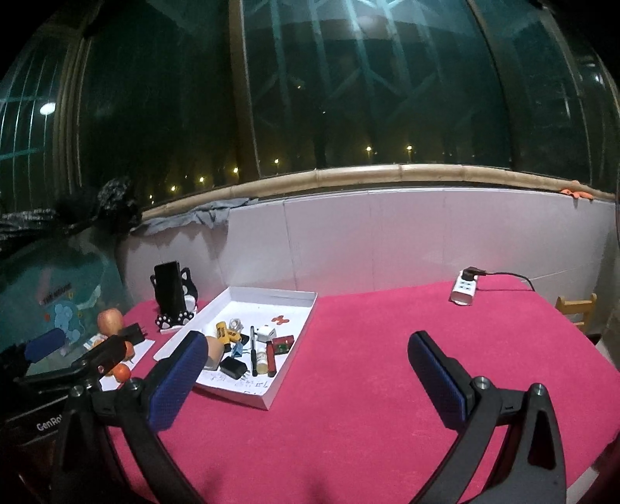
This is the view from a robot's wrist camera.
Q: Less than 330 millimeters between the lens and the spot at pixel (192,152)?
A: no
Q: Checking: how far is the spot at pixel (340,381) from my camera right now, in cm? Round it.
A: Roughly 34 centimeters.
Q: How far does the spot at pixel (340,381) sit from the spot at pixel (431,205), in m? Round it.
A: About 0.44 meters apart.
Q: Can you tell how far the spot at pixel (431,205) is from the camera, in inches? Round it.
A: Around 20 inches.
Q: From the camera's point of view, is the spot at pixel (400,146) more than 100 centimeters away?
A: no
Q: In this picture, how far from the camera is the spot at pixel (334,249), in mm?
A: About 562 millimeters.
